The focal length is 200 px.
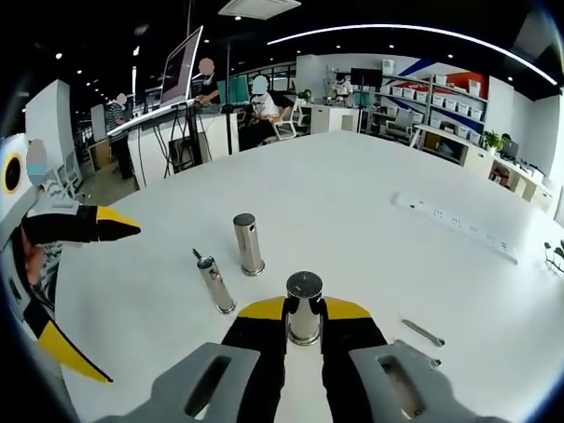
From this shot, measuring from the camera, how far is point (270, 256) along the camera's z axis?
21.8 cm

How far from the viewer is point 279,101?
2084 millimetres

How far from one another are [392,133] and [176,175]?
14.631 ft

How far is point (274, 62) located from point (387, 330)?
6476 mm

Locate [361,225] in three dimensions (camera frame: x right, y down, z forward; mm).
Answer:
(110, 20, 259)

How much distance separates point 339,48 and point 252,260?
6187 mm

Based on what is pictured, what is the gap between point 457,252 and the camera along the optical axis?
194mm

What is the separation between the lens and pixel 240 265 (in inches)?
8.18

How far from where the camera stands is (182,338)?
0.130 m

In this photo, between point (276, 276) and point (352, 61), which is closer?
point (276, 276)

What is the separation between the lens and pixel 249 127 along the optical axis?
211.3 cm

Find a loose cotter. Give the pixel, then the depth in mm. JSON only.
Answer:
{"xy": [420, 332], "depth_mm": 121}

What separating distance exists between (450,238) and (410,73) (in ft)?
17.527

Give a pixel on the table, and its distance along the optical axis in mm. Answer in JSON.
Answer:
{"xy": [356, 216], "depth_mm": 279}

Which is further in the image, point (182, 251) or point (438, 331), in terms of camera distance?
point (182, 251)

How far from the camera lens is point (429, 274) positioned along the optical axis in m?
0.176

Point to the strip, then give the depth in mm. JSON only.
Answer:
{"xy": [456, 227], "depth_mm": 240}

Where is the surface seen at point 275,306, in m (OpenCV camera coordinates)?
(-0.004, 0.050, 0.097)

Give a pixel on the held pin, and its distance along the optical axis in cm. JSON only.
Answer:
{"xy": [304, 289], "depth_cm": 10.3}

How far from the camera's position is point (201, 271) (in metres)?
0.126

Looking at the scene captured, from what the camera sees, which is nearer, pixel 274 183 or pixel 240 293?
pixel 240 293
